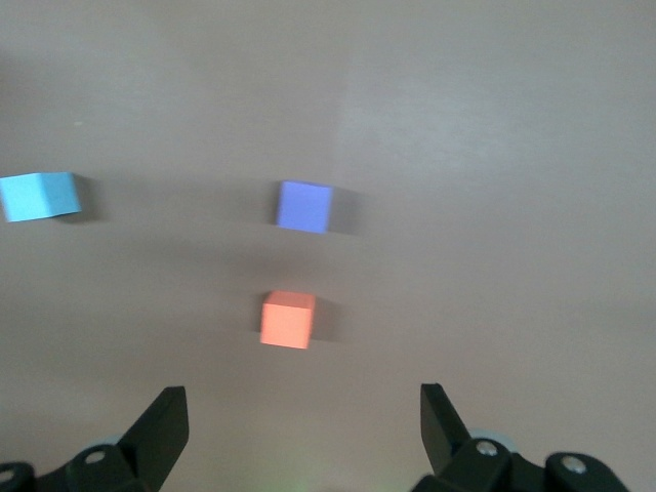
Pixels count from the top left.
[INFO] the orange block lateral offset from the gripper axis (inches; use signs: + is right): -1.7
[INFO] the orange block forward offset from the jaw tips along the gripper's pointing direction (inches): 14.8
